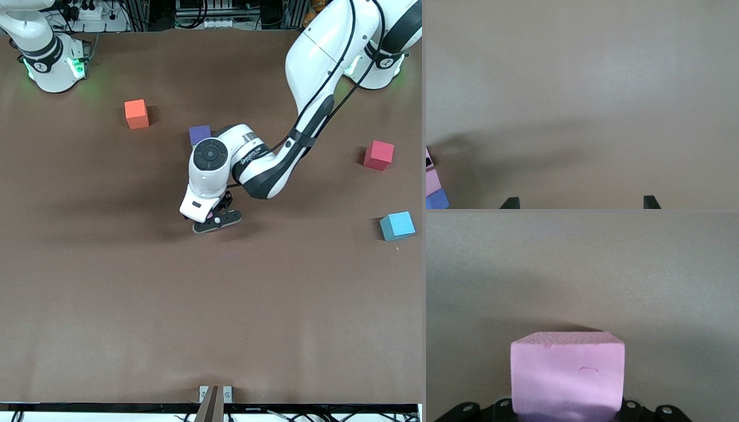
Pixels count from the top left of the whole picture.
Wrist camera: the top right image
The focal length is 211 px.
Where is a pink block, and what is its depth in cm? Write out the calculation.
Position in the image: (429, 183)
Endpoints: (431, 170), (431, 193)
Apparent size = 193 - 170 = 23 px
True size ≈ 6.3 cm
Distance = focal length · true size / apparent size = 211 · 6.3 / 23 = 57.8 cm
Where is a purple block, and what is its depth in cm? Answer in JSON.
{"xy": [433, 203], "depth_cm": 57.9}
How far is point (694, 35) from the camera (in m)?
0.575
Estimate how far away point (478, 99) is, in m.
0.598
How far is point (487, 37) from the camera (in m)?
0.574
